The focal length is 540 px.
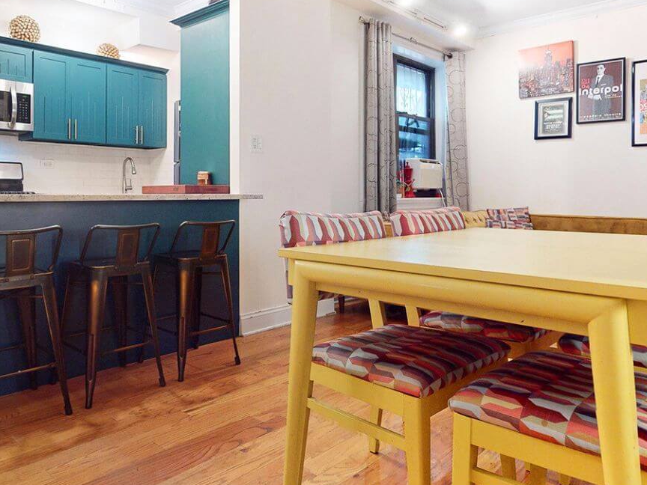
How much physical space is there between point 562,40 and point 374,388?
17.6 ft

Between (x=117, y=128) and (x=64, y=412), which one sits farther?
(x=117, y=128)

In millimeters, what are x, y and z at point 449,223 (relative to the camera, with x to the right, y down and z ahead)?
(595, -109, 2755)

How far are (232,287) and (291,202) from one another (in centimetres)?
85

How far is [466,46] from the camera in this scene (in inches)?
239

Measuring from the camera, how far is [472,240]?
2.03 m

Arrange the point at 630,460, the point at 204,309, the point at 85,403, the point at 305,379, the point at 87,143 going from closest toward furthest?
the point at 630,460
the point at 305,379
the point at 85,403
the point at 204,309
the point at 87,143

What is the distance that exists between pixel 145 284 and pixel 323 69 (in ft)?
8.09

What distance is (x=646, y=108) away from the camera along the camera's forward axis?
5296 millimetres

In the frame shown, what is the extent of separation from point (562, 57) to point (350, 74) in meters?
2.34

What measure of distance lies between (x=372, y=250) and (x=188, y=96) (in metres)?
2.99

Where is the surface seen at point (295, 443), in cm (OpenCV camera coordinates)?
(-10, 57, 161)

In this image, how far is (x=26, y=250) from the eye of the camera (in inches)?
84.7

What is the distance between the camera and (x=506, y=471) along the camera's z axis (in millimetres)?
1933

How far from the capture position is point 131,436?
2150 millimetres

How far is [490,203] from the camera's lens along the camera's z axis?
6284mm

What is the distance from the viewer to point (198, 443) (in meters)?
2.13

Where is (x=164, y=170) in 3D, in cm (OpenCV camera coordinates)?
(-180, -81, 577)

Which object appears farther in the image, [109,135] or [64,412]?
[109,135]

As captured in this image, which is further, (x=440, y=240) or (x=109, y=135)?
(x=109, y=135)

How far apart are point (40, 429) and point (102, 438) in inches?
11.4

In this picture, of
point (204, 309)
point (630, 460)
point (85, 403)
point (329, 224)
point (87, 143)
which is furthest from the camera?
point (87, 143)

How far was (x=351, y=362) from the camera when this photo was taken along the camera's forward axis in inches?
63.0
